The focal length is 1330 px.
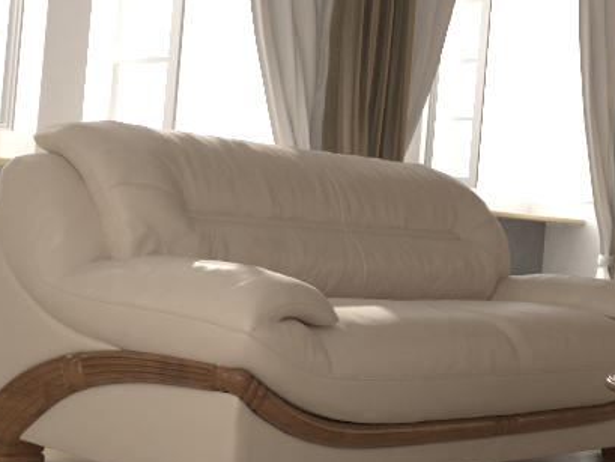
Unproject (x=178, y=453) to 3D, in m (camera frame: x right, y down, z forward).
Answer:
(-0.28, 0.48, 2.89)

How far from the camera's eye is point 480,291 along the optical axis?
4.39m

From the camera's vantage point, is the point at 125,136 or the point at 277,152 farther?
the point at 277,152

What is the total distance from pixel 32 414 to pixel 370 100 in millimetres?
2449

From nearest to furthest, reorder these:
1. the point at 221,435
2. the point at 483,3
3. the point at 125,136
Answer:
the point at 221,435 < the point at 125,136 < the point at 483,3

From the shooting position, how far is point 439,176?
14.8ft

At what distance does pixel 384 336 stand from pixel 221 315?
1.60ft

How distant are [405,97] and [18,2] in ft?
5.72

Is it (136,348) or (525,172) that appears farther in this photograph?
(525,172)

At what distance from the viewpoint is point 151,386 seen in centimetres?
296

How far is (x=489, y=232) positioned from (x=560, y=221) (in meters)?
3.09

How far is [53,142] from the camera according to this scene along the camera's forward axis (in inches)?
136

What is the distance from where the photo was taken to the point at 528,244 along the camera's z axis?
7710mm

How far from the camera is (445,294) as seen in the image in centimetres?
425

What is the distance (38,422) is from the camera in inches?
126

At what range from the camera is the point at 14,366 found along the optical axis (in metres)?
3.26

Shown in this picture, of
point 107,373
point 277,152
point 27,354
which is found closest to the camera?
point 107,373

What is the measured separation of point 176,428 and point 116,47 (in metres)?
2.31

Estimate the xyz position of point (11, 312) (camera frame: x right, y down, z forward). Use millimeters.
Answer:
(-740, 204, 3293)

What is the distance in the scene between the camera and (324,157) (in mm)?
4096

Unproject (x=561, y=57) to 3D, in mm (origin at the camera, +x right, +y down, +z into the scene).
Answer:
(1451, -997, 7820)

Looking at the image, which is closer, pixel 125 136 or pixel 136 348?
pixel 136 348

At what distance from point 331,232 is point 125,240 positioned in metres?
0.81
